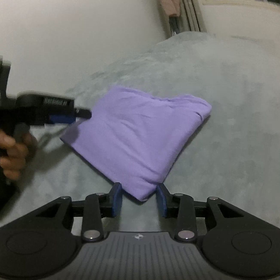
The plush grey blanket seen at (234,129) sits 0.192 meters from the camera.
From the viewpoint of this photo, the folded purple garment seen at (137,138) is 0.210 meters away.
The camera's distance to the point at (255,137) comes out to 0.170 meters.
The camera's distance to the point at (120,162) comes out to 0.189 meters.
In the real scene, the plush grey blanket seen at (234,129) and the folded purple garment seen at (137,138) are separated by 0.136 meters, point to point.
